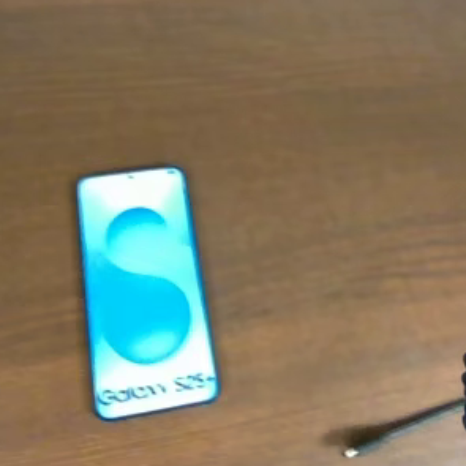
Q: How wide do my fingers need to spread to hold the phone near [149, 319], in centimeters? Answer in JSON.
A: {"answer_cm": 7.4}
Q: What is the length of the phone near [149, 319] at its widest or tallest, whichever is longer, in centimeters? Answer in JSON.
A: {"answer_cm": 15.5}
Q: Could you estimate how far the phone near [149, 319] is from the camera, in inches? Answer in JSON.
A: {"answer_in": 12.7}
